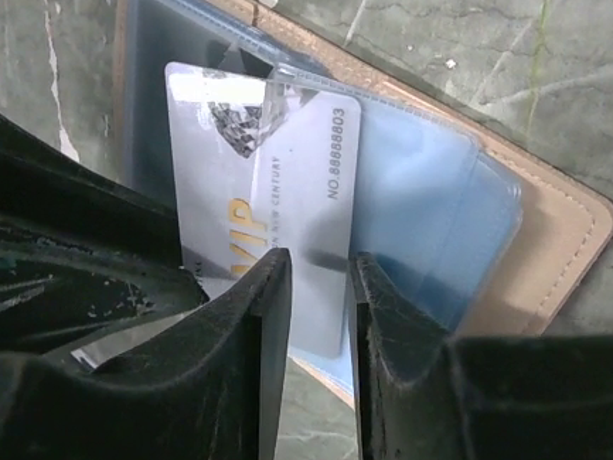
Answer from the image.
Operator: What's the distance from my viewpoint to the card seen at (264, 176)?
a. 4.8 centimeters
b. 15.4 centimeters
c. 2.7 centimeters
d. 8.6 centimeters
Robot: b. 15.4 centimeters
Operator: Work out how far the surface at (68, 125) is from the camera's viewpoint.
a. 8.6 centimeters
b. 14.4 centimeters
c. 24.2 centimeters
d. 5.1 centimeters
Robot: c. 24.2 centimeters
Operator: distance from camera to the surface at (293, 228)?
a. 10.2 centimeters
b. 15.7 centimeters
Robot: b. 15.7 centimeters
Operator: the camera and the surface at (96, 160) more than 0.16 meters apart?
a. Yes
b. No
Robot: a. Yes
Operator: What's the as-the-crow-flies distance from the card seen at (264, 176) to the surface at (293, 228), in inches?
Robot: 0.7 inches.
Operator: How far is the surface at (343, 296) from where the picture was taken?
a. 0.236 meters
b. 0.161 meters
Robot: b. 0.161 meters
